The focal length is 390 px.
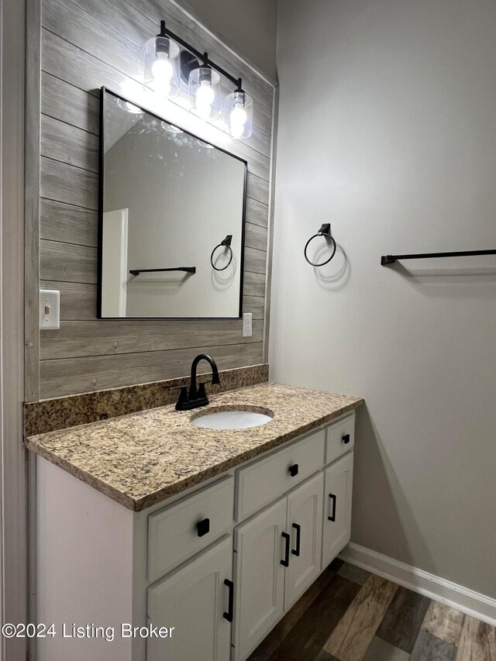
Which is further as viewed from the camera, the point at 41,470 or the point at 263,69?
the point at 263,69

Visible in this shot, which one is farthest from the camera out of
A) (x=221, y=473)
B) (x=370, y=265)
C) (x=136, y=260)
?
(x=370, y=265)

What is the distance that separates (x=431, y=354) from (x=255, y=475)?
94 centimetres

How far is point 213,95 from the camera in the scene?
158 cm

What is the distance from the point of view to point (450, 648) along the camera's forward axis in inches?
55.6

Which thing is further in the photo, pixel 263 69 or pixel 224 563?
pixel 263 69

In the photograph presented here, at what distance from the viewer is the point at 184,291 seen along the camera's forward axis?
167 centimetres

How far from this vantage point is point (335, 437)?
1.66 meters

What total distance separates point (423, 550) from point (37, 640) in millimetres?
1487

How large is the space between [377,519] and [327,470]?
0.45 meters

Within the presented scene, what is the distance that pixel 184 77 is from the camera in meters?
1.57

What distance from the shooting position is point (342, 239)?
187 cm

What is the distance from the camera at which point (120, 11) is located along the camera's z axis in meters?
1.35

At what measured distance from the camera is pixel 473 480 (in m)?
1.58

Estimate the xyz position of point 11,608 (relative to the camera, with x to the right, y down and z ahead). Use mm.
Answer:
(-707, 830, 1173)

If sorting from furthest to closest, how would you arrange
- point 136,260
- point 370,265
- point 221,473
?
1. point 370,265
2. point 136,260
3. point 221,473

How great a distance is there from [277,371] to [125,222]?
1109 mm

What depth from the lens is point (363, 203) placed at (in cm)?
181

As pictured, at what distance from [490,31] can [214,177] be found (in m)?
1.20

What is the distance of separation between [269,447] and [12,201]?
103 cm

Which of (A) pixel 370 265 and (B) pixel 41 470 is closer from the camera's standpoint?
(B) pixel 41 470

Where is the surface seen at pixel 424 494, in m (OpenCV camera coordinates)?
(0.76, 0.71, 1.69)

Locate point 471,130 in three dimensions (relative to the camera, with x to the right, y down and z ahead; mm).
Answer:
(881, -788, 1548)
